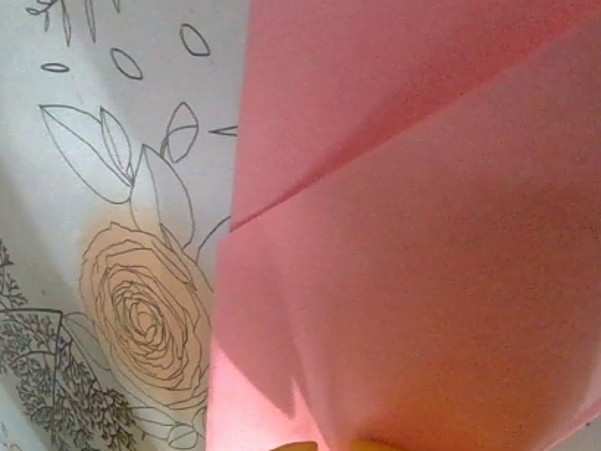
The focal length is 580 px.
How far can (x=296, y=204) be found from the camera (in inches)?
3.16

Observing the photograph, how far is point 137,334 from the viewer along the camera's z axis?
0.377 ft

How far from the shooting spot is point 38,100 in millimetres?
110

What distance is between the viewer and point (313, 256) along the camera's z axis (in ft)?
0.27

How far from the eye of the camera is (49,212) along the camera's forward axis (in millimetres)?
120

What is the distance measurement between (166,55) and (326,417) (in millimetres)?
61

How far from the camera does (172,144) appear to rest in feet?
0.31

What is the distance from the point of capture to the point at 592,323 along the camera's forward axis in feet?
0.20

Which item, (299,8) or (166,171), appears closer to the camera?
(299,8)

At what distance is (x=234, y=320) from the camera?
9.5cm

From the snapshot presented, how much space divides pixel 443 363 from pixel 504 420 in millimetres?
11

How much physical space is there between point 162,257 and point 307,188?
1.46 inches

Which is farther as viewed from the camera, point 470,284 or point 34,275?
point 34,275

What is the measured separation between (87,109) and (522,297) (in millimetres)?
79

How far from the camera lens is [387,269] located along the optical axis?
0.245ft

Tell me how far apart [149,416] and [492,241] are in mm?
88

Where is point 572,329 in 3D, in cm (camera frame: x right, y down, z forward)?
(3.1, 1.2, 6.3)

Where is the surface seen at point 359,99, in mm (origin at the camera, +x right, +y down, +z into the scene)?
(7, -16, 72)

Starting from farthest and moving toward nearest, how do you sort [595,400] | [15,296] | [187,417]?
[15,296]
[187,417]
[595,400]

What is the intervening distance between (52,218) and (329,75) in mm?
74

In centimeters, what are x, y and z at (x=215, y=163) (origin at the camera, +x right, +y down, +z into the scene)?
(-1.3, -0.9, 9.0)

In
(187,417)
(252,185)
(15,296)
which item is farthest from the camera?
(15,296)

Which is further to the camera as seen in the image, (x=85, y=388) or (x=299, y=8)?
(x=85, y=388)
